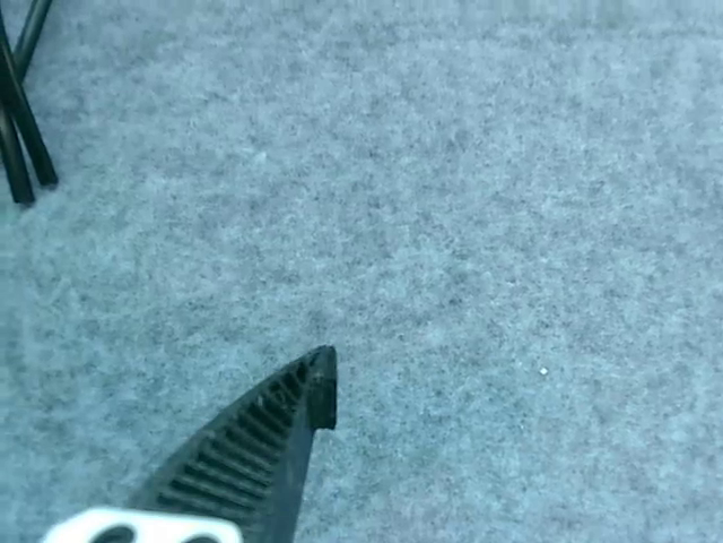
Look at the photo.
Estimate how far from the lens the point at (314, 169) is. About 162 mm
camera to the point at (141, 149) distance pls About 158 mm
please estimate depth for the point at (199, 164) About 158 mm
Estimate the distance between the camera and the point at (10, 274). About 145 mm
I want to know how far the point at (277, 86) is from the camera. About 168 mm
Estimate how far the point at (10, 274) lies from the point at (141, 149) in the physical scene. About 51 mm
